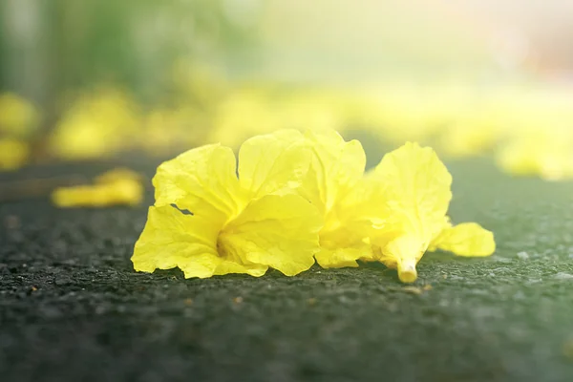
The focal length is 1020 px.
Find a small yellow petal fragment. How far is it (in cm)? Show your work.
Location: (466, 241)
Endpoints: (434, 240), (495, 242)
Size in pixels = √((495 − 434)² + (242 − 240)²) = 61 px
True size ≈ 1.9 cm
Depth = focal length × true size / size in pixels = 1020 × 1.9 / 61 = 31.8 cm
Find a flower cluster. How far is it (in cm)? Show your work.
Location: (301, 207)
Endpoints: (149, 213), (490, 233)
Size in pixels = √((490 − 149)² + (233 − 213)²) = 342 px
True size ≈ 9.8 cm
Depth = focal length × true size / size in pixels = 1020 × 9.8 / 342 = 29.2 cm
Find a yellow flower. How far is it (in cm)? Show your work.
Location: (231, 210)
Endpoints: (137, 241), (306, 172)
Size in pixels = √((306 − 137)² + (241 − 172)²) = 183 px
True size ≈ 5.2 cm
Depth = focal length × true size / size in pixels = 1020 × 5.2 / 183 = 29.0 cm
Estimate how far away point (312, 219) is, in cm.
28.4
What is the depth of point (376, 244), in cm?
29.8
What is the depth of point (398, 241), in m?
0.291
